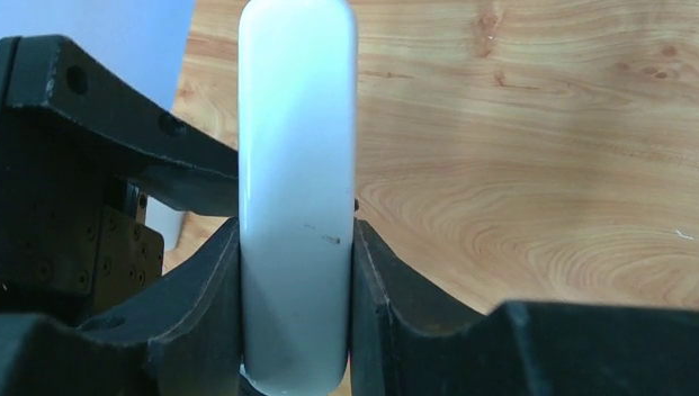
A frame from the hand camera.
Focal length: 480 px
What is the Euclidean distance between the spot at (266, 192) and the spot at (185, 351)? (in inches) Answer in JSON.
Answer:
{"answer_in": 1.9}
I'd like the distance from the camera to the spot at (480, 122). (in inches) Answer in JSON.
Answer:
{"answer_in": 11.5}
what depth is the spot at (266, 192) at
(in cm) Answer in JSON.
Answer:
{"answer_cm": 11.1}
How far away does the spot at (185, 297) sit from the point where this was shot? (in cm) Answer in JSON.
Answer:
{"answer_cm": 8.6}
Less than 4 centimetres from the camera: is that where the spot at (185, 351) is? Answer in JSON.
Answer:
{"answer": false}
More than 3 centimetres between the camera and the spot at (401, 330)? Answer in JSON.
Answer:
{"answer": true}
